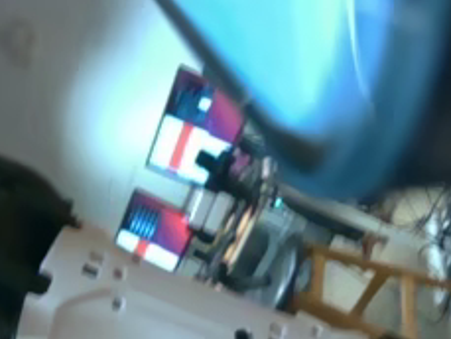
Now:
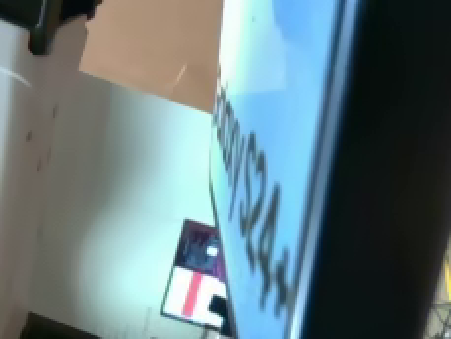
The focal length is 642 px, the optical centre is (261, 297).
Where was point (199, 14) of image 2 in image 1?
out of view
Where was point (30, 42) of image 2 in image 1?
out of view
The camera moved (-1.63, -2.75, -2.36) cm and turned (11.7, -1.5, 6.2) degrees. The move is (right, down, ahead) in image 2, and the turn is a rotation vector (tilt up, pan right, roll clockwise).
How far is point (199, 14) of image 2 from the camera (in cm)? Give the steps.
Match in image 1: out of view, so can't triangulate
Estimated depth ≈ 73.5 cm
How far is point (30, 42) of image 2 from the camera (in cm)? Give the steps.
Match in image 1: out of view, so can't triangulate
Estimated depth ≈ 22.4 cm
